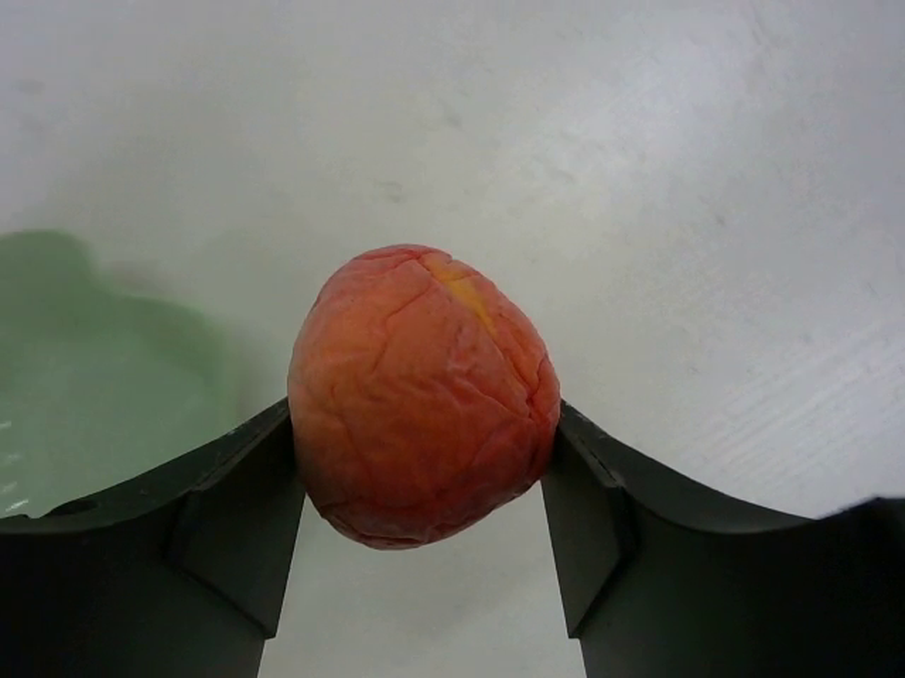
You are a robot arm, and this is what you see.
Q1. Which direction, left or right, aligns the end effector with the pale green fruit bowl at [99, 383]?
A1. Left, no doubt.

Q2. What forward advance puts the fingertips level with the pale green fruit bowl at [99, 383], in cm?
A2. About 8.4 centimeters.

